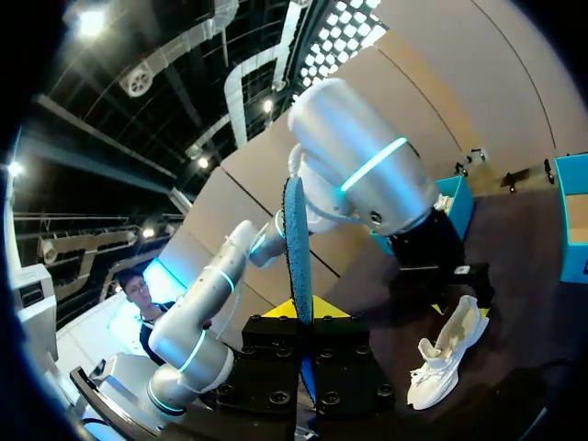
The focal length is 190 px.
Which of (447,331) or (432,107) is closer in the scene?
(447,331)

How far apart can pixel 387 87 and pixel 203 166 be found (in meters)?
5.48

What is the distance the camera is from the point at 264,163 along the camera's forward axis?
171.0 centimetres

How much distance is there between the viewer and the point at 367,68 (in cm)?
153.6

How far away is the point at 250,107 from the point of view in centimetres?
519.4

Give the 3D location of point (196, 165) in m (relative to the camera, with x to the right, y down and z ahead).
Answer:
(-3.477, -1.879, 5.141)

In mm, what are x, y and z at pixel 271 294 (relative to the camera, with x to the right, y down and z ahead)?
(-391, 752, 2004)

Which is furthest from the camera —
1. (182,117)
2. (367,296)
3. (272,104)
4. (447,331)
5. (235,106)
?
(272,104)

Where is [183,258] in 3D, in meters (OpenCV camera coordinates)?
(-1.323, 0.350, 1.743)

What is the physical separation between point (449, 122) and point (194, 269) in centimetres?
337.5

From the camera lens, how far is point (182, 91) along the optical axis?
3.00 meters

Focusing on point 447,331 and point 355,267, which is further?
point 355,267

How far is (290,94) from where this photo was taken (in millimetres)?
4948

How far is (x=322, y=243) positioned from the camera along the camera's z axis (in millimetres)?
1850

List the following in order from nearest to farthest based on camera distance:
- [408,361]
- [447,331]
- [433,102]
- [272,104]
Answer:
[447,331]
[408,361]
[433,102]
[272,104]

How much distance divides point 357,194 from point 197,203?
6.080ft

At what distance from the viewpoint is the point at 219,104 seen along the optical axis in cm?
432.9

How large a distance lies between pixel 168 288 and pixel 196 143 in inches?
195.45

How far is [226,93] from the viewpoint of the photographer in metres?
3.95

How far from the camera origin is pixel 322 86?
0.17m

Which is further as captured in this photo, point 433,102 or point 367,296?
point 433,102

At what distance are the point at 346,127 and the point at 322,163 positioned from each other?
49mm

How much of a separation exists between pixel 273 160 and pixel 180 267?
149.5 cm
